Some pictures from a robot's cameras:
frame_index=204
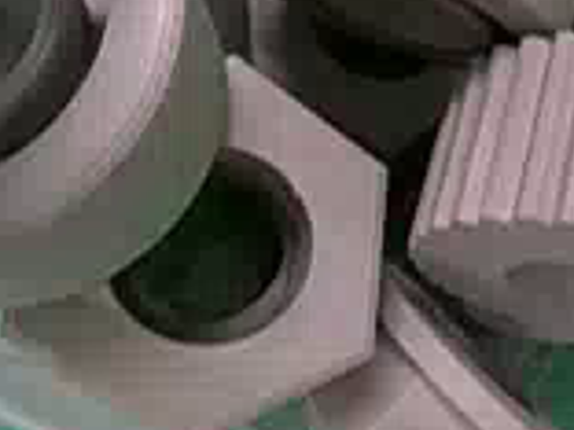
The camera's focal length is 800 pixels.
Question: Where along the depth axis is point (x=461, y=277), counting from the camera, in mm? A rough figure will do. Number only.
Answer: 228

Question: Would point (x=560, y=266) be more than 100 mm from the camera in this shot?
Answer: Yes.

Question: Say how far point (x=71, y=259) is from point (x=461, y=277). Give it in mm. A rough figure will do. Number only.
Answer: 108

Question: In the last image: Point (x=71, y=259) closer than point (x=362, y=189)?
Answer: Yes.

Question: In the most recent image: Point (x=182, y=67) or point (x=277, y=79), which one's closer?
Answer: point (x=182, y=67)

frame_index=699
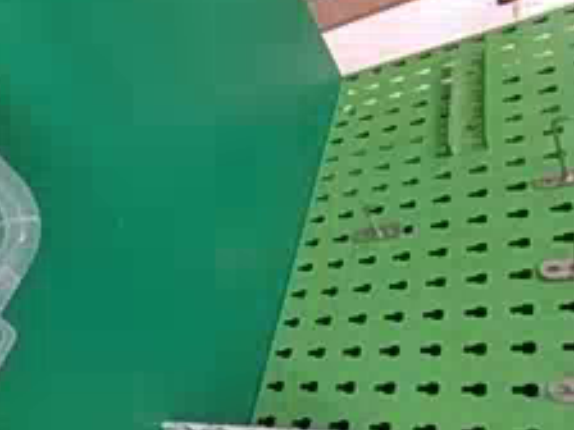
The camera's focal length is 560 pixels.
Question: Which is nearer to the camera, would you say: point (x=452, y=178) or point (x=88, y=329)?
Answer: point (x=88, y=329)

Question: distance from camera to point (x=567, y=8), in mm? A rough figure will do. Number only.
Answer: 1013

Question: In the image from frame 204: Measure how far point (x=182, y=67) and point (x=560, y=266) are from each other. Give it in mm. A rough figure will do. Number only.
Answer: 122

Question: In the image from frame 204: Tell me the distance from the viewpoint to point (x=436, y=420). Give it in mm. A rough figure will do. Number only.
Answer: 224

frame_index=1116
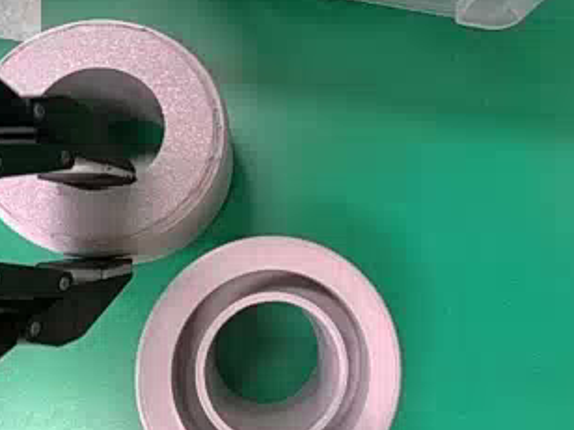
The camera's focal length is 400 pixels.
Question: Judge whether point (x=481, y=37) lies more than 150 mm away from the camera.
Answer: Yes.

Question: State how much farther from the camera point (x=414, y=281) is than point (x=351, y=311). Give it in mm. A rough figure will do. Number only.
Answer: 62

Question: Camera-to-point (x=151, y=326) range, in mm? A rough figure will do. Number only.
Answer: 147

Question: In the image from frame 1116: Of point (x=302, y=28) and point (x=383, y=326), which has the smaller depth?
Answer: point (x=383, y=326)

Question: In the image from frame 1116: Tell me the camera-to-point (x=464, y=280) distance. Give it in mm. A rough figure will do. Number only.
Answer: 213

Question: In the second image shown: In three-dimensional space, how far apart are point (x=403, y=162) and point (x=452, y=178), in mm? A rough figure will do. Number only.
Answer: 97

